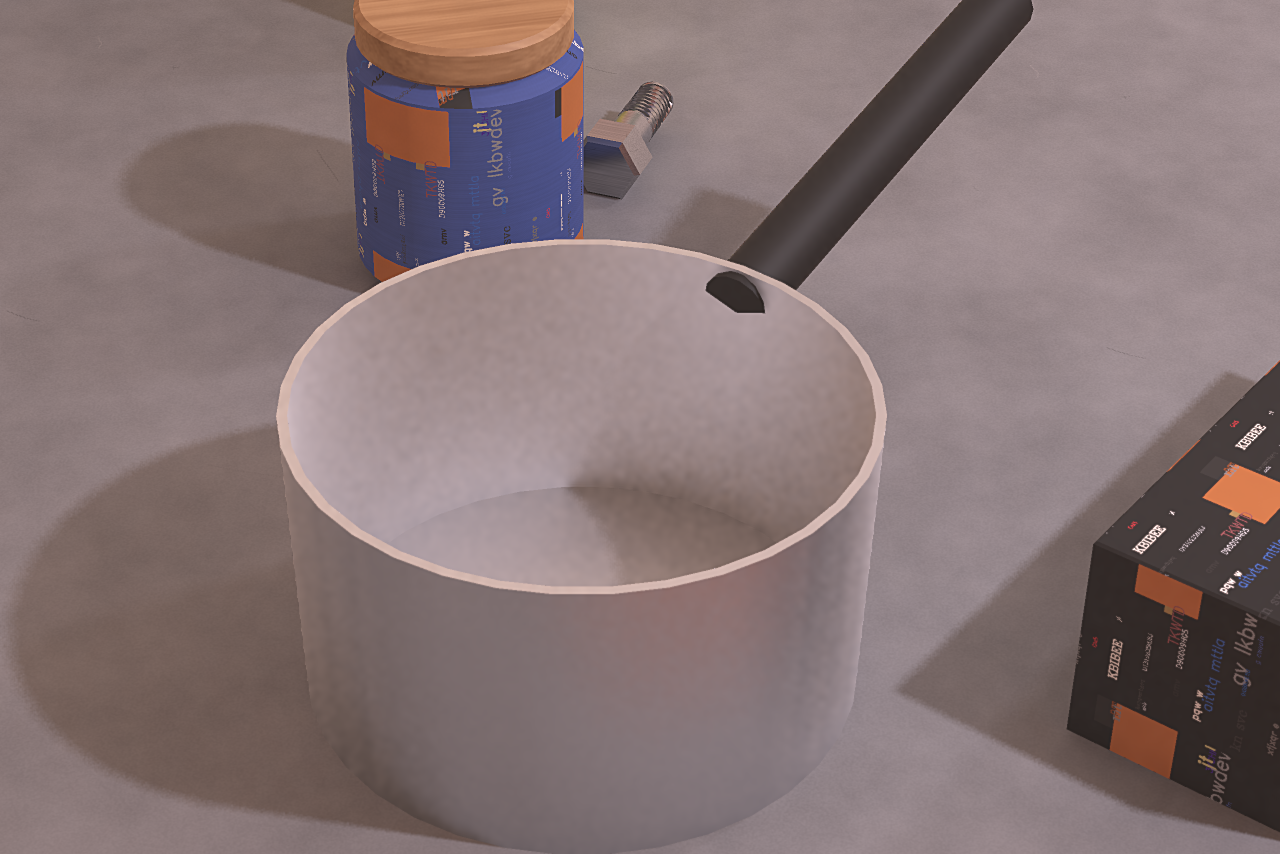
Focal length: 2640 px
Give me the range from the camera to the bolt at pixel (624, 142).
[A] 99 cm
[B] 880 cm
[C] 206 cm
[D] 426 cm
A
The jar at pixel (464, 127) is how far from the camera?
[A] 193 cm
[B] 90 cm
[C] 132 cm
B
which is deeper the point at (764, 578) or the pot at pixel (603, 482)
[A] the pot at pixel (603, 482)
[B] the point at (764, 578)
A
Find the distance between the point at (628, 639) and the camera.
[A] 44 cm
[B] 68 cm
B
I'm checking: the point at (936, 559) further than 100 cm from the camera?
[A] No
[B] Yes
A
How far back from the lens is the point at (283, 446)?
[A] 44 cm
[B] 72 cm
B
